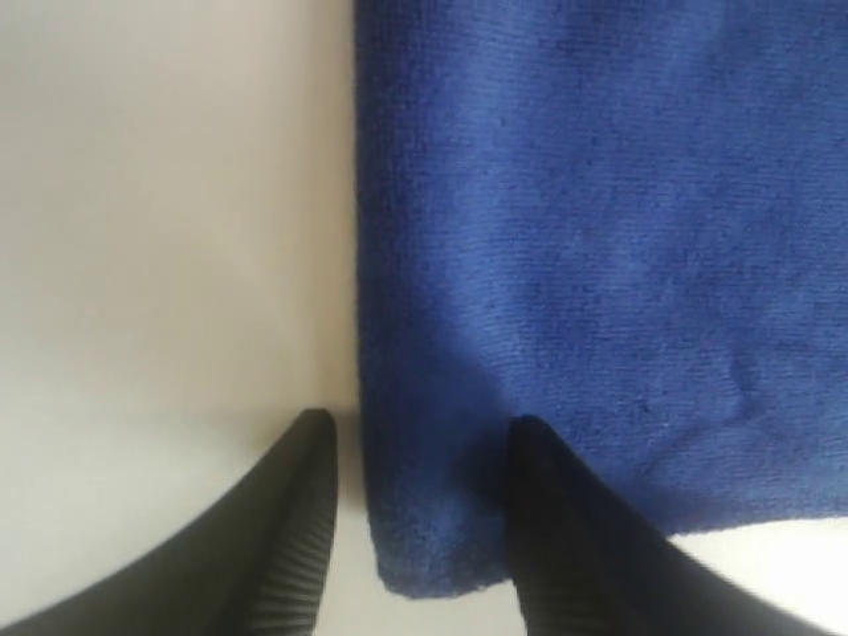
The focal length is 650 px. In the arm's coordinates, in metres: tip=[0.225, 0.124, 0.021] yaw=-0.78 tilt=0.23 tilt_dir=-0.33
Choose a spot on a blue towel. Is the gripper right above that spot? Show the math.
Blue towel: pixel (604, 182)
Going straight down, the gripper lands at: (411, 444)
Offset right in the image: about 0.040 m
Offset up in the image: about 0.051 m
Image right, in the arm's axes = (cos(yaw), sin(yaw)) = (cos(-0.78), sin(-0.78)) = (0.711, -0.703)
Image up, in the arm's axes = (-sin(yaw), cos(yaw)) = (0.703, 0.711)
Move = offset right * image right + offset up * image up = 0.040 * (0.711, -0.703) + 0.051 * (0.703, 0.711) = (0.064, 0.008) m
Goal = tip + move = (0.225, 0.124) + (0.064, 0.008) = (0.289, 0.132) m
Distance to move = sqrt(0.064^2 + 0.008^2) = 0.064 m
Lined up (within 0.02 m)? 0.064 >= 0.02, so no
